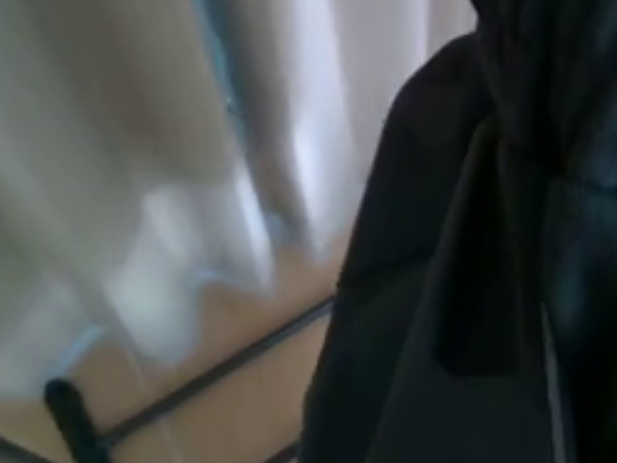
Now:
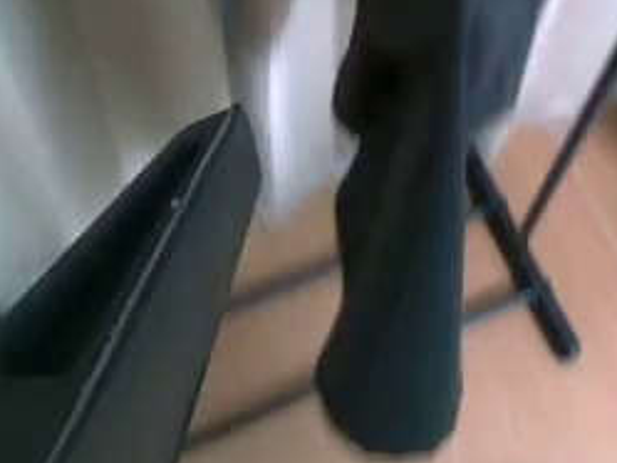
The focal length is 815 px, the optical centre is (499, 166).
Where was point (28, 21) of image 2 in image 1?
[39, 102]
